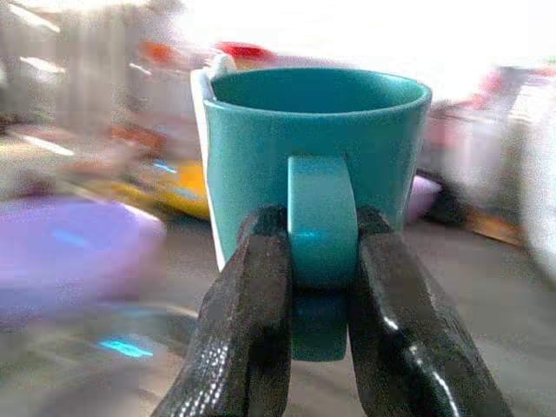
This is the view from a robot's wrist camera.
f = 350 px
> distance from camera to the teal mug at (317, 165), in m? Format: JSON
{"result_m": 0.087}
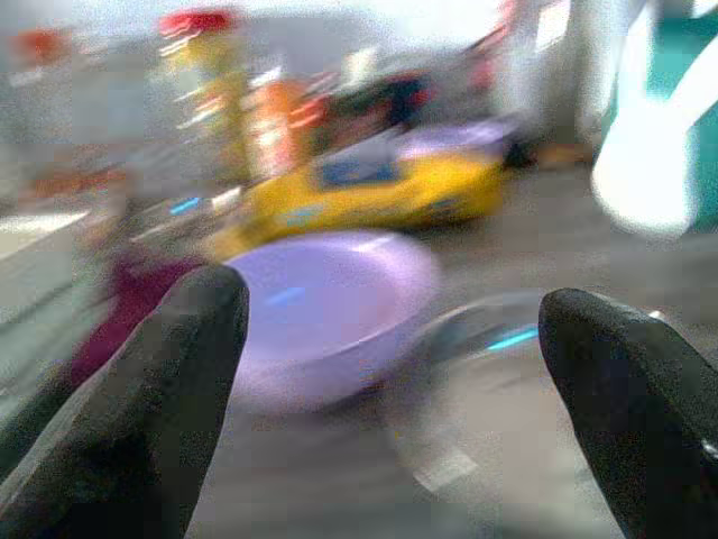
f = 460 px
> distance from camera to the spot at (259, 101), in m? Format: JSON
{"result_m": 0.581}
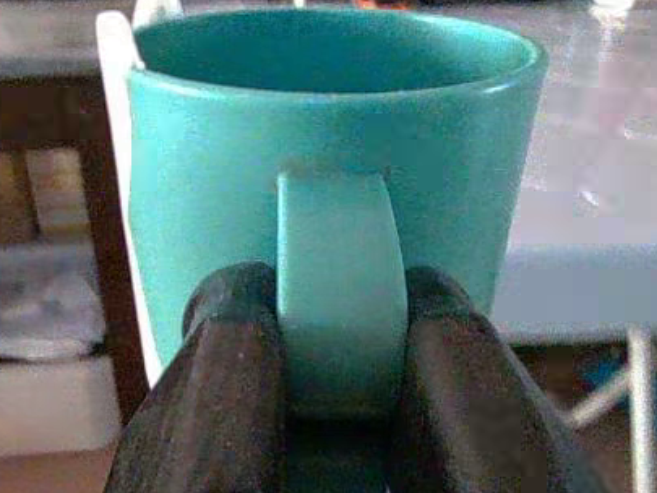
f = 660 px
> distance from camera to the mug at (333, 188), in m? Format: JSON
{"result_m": 0.091}
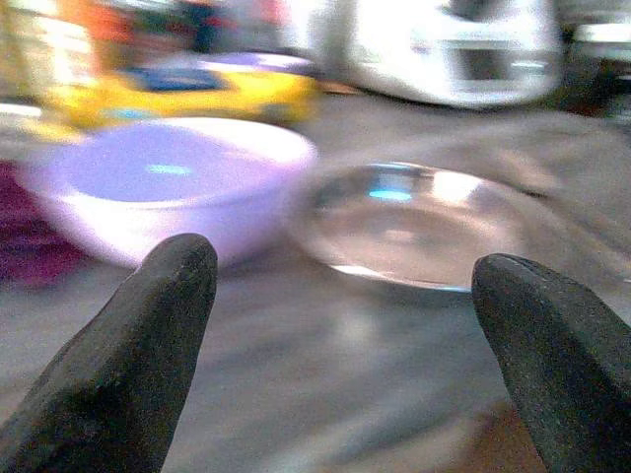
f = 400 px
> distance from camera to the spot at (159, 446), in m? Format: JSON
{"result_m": 0.070}
